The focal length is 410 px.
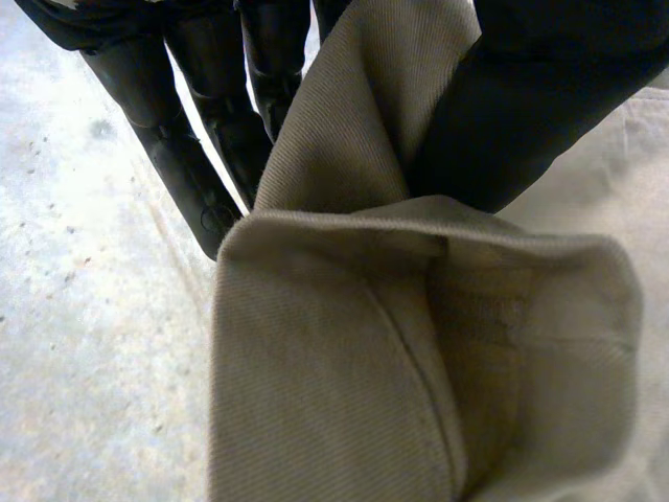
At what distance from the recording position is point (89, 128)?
30.93 inches

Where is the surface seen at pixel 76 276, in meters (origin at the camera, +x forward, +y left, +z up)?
(0.673, 0.427, -0.036)

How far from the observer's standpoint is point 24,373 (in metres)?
0.597

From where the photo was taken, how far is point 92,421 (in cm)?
59.9

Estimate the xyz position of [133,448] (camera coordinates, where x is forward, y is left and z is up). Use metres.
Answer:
(0.603, 0.300, -0.287)

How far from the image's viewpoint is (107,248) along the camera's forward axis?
707 millimetres

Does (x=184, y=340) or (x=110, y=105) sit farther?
(x=110, y=105)

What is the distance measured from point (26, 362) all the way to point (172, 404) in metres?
0.219

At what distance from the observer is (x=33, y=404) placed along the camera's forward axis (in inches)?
23.03

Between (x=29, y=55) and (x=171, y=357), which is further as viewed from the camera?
(x=29, y=55)

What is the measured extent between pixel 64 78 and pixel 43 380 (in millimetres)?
585

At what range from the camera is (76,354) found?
0.628 meters

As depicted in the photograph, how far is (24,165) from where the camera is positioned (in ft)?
2.351

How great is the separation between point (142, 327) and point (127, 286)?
79 mm

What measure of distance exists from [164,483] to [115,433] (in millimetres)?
104

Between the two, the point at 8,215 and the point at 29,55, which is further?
the point at 29,55

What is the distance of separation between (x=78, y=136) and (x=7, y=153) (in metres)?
0.115

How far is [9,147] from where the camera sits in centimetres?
72.0

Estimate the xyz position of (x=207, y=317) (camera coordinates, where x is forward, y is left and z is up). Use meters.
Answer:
(0.719, 0.224, -0.110)

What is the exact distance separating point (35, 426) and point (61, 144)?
487mm

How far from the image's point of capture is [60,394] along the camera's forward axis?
60.0 centimetres
